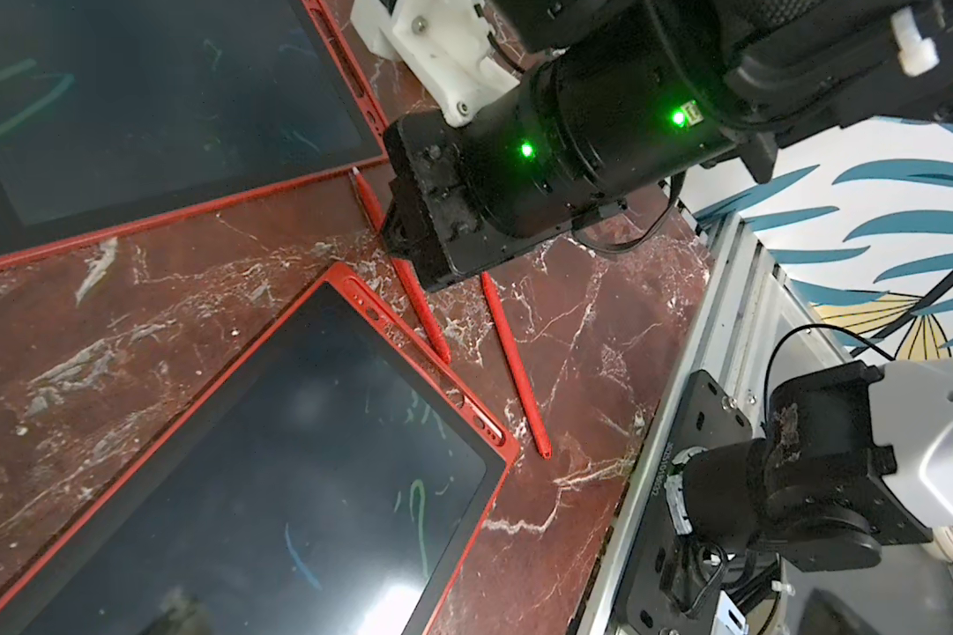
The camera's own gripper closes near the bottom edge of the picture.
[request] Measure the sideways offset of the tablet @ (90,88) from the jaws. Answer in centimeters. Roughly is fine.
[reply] Left by 19 centimeters
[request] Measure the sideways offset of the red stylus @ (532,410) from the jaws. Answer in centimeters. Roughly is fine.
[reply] Right by 2 centimeters
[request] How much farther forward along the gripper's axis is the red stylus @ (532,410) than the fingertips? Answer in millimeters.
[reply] 228 millimeters
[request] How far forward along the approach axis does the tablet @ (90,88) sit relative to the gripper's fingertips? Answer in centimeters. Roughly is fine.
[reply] 22 centimeters
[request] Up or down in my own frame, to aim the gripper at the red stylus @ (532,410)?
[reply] Down
